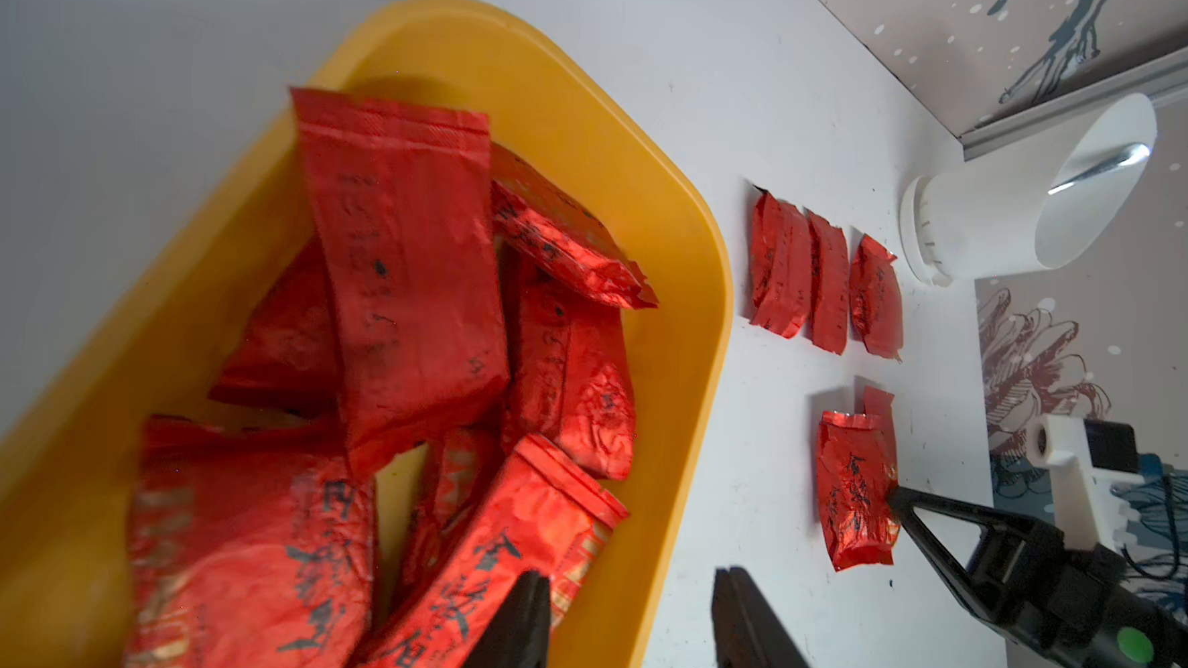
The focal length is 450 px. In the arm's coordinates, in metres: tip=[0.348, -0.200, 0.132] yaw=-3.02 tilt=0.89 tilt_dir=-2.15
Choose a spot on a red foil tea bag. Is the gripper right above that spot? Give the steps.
Red foil tea bag: at (252, 516)
Going straight down, the gripper lands at: (497, 519)
Error right in the image ≈ -0.066 m
Error up in the image ≈ 0.008 m
Image right, in the arm's axes = (cos(yaw), sin(yaw)) = (cos(-3.02), sin(-3.02)) = (-0.993, -0.121)
Image up, in the arm's axes = (-sin(yaw), cos(yaw)) = (0.121, -0.993)
Move = error right × image right + error up × image up = -0.066 × (-0.993, -0.121) + 0.008 × (0.121, -0.993) = (0.067, 0.000) m
Goal = tip + move = (0.348, -0.200) + (0.067, 0.000) = (0.415, -0.200) m
Distance to move = √(0.067² + 0.000²) = 0.067 m
Lined up (within 0.02 m)? 0.067 ≥ 0.02, so no
